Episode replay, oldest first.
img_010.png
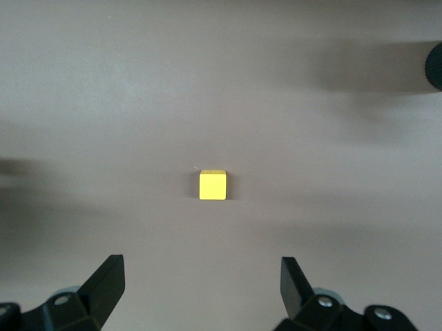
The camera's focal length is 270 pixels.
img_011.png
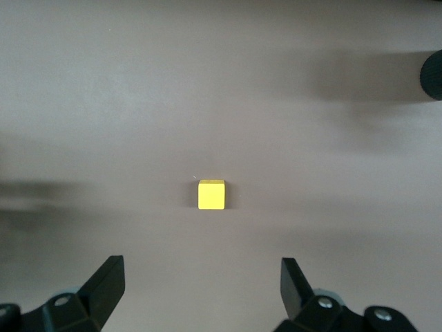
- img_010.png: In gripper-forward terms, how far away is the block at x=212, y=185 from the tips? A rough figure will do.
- 34 centimeters
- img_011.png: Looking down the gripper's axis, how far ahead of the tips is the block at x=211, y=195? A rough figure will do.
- 34 centimeters
